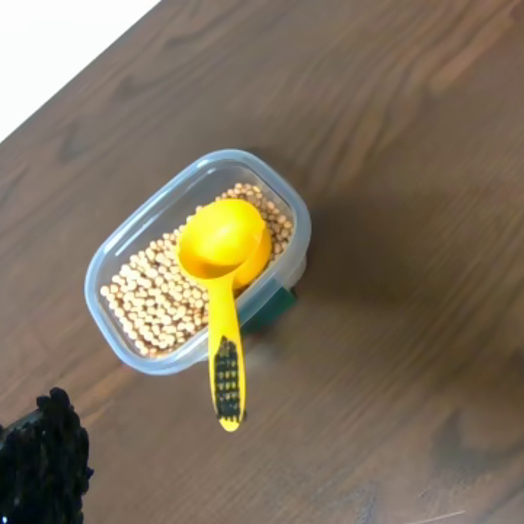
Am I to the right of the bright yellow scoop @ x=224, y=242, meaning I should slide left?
yes

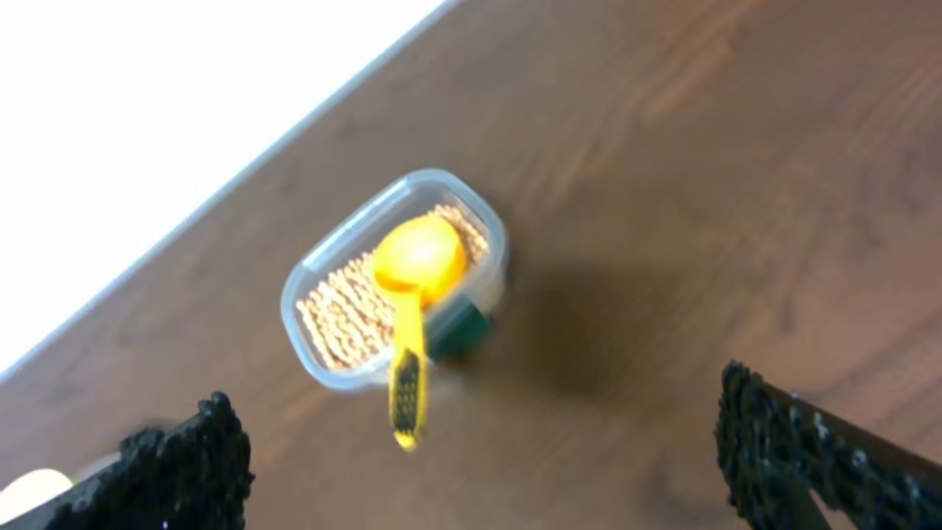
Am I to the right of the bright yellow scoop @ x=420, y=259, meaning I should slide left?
yes

